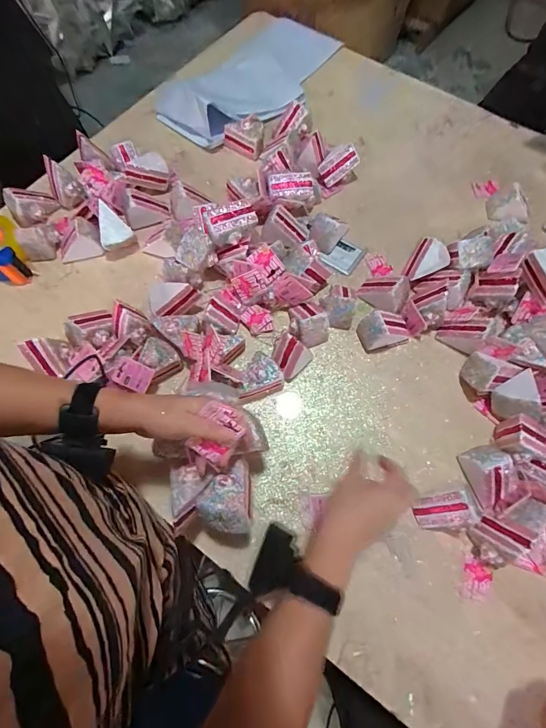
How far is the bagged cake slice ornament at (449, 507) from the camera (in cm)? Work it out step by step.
Opposite edges: (414, 518), (477, 507)
Physical size ≈ 9.6 cm
Apparent size = √((477 − 414)² + (518 − 507)²) = 64 px
Focal length ≈ 350 px
Depth = focal length × physical size / apparent size = 350 × 9.6 / 64 = 52.5 cm
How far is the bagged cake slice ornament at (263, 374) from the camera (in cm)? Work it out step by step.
Opposite edges: (237, 390), (281, 371)
Physical size ≈ 8.4 cm
Apparent size = √((281 − 237)² + (390 − 371)²) = 48 px
Depth = focal length × physical size / apparent size = 350 × 8.4 / 48 = 61.2 cm
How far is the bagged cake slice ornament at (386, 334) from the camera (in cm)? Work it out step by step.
Opposite edges: (358, 337), (405, 321)
Physical size ≈ 9.1 cm
Apparent size = √((405 − 358)² + (337 − 321)²) = 50 px
Depth = focal length × physical size / apparent size = 350 × 9.1 / 50 = 63.7 cm
